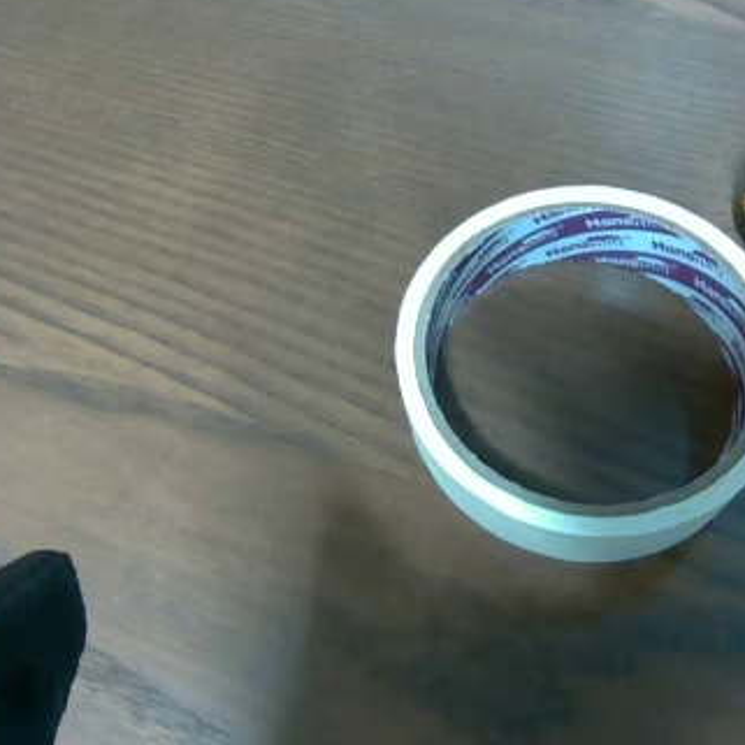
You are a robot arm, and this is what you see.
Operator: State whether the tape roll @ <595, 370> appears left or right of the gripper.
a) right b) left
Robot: a
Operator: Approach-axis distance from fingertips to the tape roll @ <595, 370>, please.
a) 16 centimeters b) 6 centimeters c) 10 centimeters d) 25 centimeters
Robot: c
